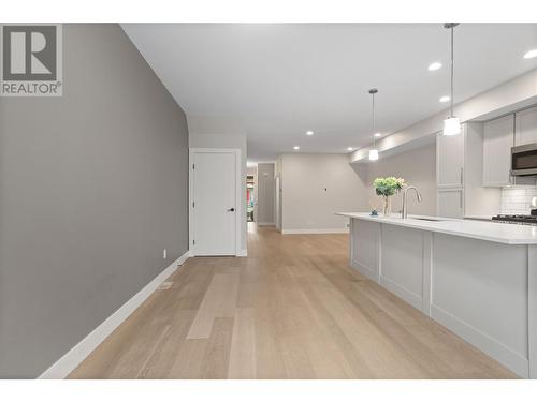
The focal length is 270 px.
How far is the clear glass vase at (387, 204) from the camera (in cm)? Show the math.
Edge pixels: (387, 195), (387, 216)
Real size ≈ 28.5 cm
Size in the image = 216 - 195 = 21 px
Depth = focal length · real size / size in the image = 270 · 28.5 / 21 = 366.4 cm
